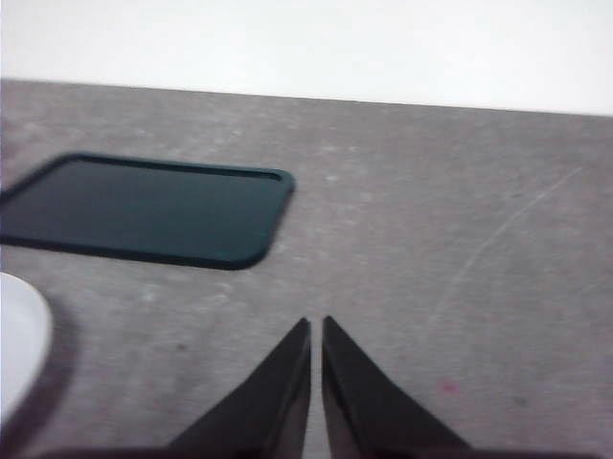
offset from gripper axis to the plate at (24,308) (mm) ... left: 187; down: 77
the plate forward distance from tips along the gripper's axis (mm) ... 137
